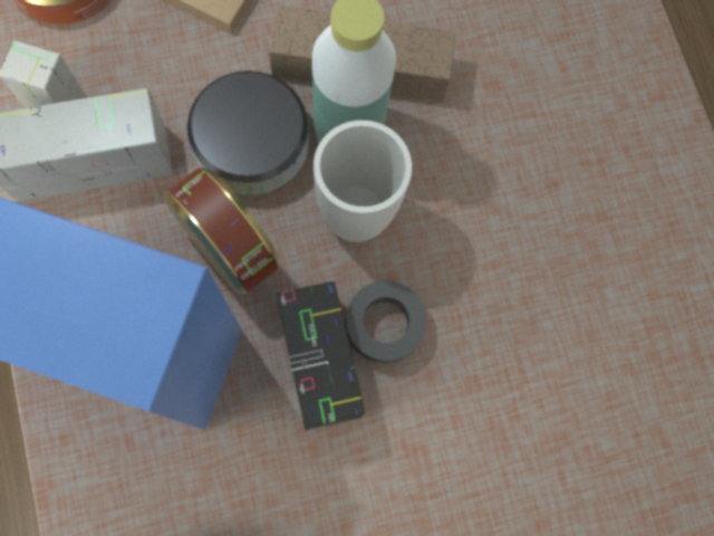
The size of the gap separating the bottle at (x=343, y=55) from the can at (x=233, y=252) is 3.2 inches.
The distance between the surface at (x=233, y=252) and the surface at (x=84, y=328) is 5.5 inches.
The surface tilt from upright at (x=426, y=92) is 0 degrees.
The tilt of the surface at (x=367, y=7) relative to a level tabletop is 0 degrees.
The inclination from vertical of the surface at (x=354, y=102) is 0 degrees.
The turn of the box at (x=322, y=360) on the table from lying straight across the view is 77 degrees.
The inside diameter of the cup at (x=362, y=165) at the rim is 2.1 inches.
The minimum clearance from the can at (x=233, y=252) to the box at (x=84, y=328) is 0.7 inches.
